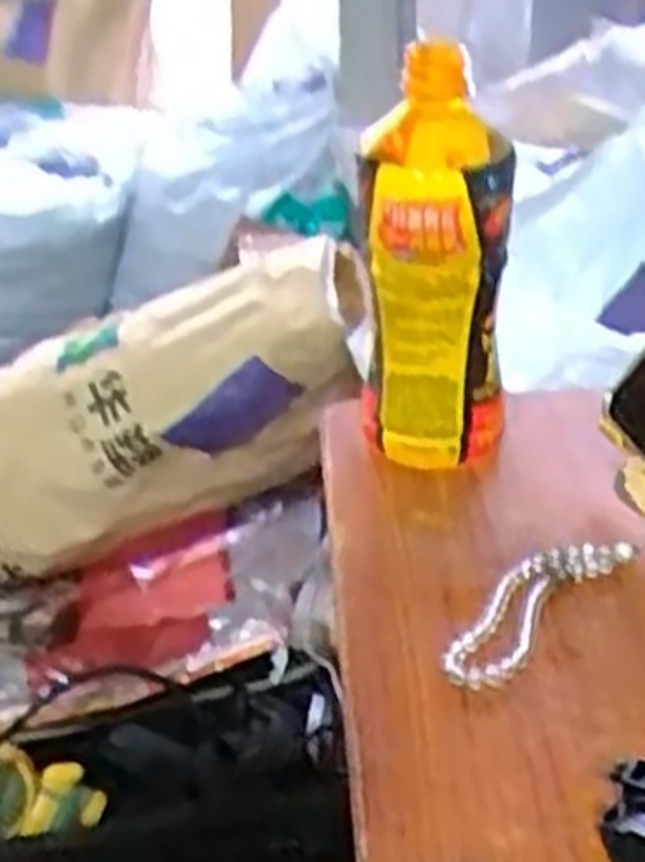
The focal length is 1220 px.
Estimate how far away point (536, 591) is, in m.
0.497
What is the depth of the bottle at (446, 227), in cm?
56.6
